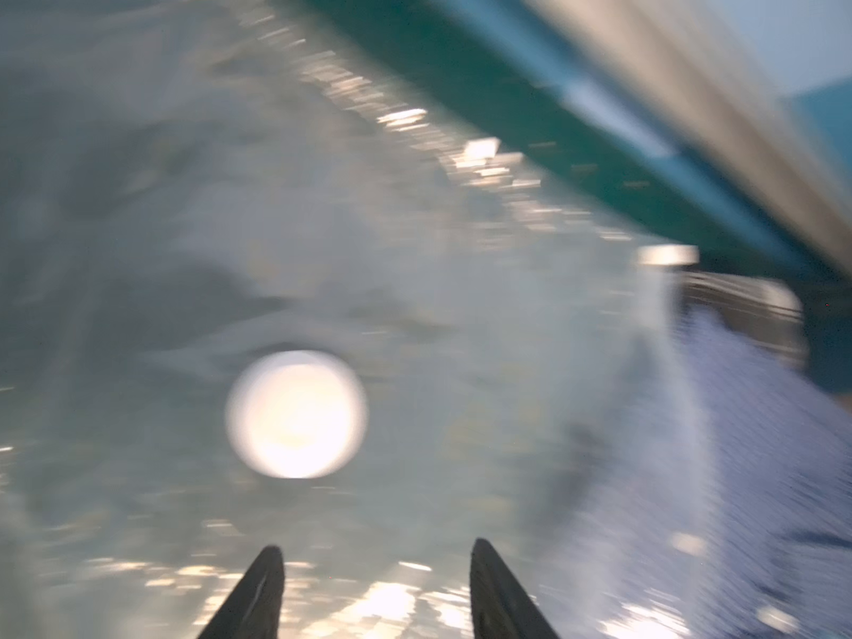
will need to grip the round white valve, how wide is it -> Approximately 6.2 cm
